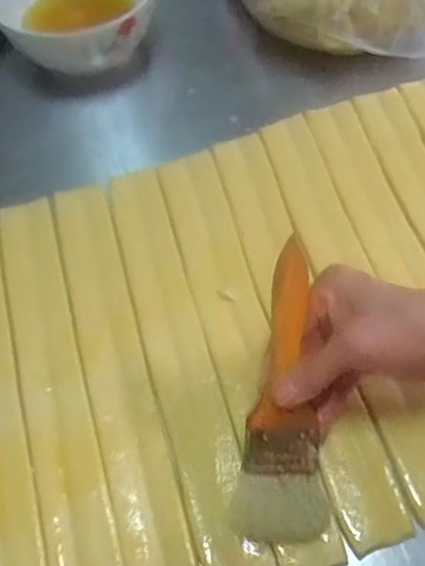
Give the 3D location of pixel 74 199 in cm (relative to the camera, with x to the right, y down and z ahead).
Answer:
(-11.4, -6.9, 53.9)

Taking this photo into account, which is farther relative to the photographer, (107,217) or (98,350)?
(107,217)

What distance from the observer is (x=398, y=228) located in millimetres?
516

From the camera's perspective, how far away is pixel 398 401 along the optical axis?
1.440 ft

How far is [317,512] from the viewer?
1.298 feet

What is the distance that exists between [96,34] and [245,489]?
0.377 meters

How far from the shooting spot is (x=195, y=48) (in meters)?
0.627

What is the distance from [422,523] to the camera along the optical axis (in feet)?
1.338

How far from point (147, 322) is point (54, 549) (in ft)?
0.531

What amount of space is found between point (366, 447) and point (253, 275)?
148 mm

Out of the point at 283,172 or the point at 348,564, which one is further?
the point at 283,172

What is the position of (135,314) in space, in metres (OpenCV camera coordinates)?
(-0.057, 0.023, 0.485)

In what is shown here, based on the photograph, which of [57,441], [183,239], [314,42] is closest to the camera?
[57,441]

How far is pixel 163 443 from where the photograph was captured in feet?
1.426

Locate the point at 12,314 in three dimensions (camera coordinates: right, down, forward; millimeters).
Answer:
(-148, 23, 484)

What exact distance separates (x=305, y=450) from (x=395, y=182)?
251 millimetres

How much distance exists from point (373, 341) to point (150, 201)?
24.5 cm

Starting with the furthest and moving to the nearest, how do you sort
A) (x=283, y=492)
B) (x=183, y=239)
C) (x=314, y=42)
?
(x=314, y=42)
(x=183, y=239)
(x=283, y=492)

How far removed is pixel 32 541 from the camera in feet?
1.353

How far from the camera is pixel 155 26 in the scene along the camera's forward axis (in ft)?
2.046

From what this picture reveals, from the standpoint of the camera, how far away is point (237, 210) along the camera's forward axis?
1.712ft

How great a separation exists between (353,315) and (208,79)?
1.082 ft

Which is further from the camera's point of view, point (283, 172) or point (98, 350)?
point (283, 172)
